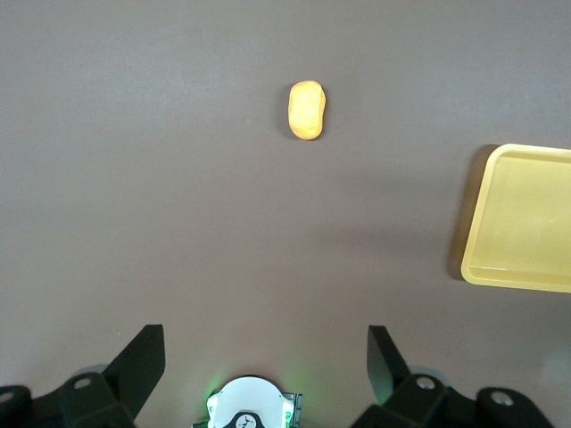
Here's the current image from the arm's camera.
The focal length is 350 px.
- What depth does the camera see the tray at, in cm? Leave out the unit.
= 63.9
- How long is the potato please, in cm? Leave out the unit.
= 9.1
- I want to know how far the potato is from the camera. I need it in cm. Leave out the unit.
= 53.7
